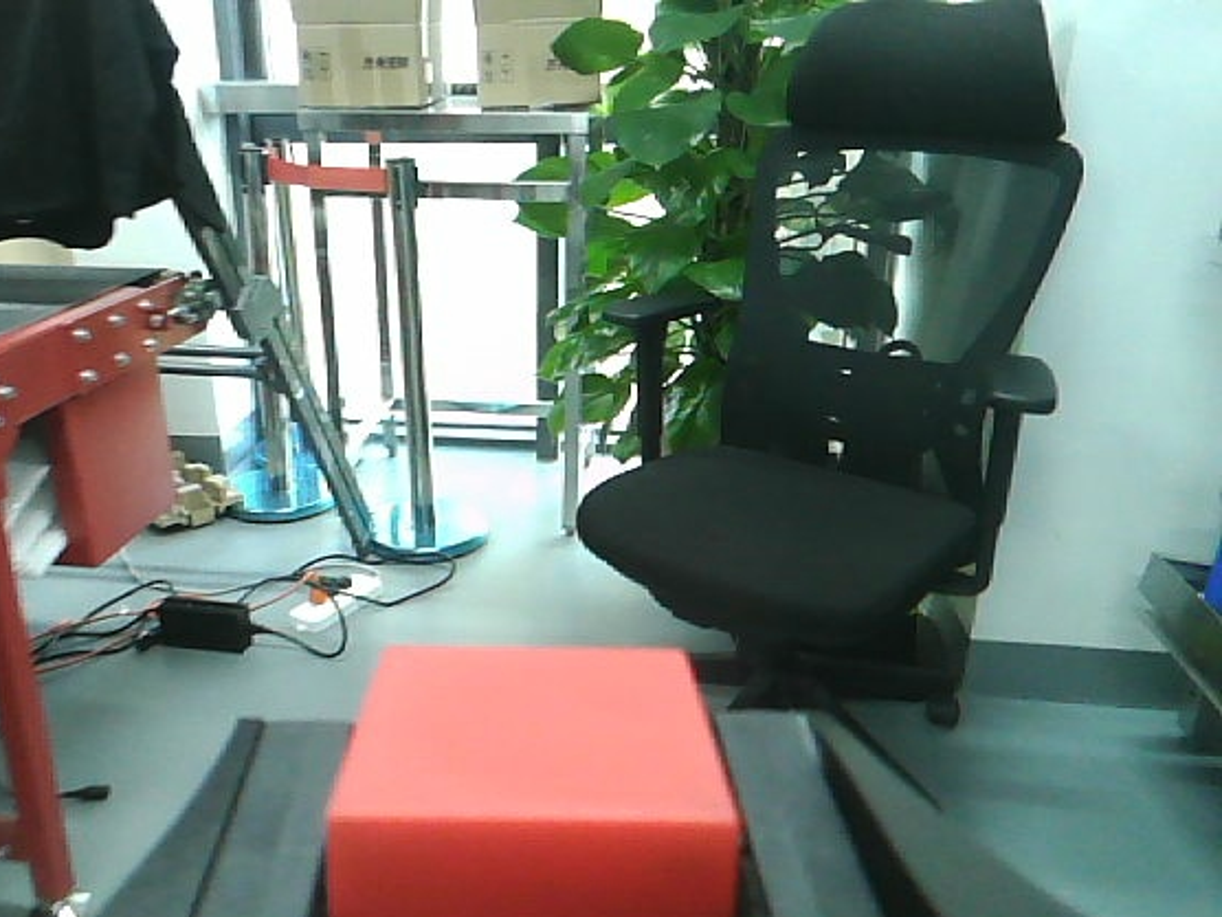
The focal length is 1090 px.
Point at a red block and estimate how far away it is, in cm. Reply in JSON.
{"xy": [535, 814], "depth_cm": 8.3}
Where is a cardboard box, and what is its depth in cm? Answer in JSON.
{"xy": [521, 75], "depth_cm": 233.1}
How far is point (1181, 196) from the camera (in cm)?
165.3
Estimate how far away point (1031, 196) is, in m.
1.544
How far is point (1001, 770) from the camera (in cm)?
174.6
